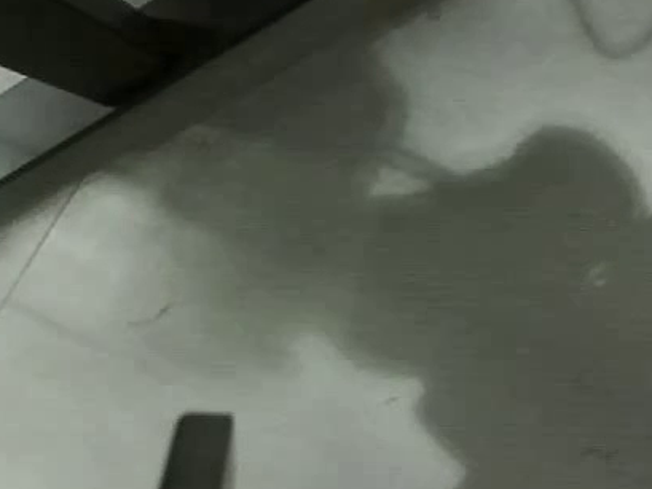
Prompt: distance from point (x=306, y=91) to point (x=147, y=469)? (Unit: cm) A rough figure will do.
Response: 37 cm

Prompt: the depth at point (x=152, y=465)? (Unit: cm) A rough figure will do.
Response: 106 cm

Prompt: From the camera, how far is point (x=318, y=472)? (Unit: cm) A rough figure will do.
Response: 103 cm

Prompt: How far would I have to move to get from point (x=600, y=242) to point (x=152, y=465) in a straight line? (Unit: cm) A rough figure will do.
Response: 45 cm

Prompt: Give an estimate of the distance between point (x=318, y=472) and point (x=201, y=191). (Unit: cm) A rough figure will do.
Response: 27 cm

